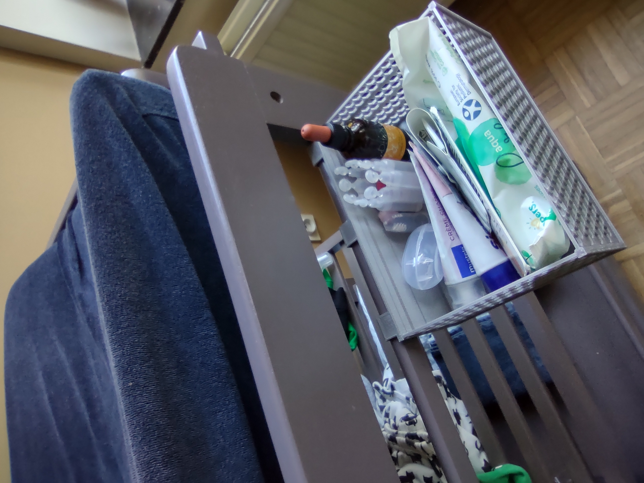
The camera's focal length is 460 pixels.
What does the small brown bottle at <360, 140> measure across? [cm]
3.4 cm

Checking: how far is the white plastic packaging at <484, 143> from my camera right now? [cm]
31.5 cm

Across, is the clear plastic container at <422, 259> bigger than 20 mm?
yes

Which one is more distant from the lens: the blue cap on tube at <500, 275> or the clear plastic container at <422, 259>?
the clear plastic container

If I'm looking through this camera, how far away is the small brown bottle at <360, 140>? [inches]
15.6 in

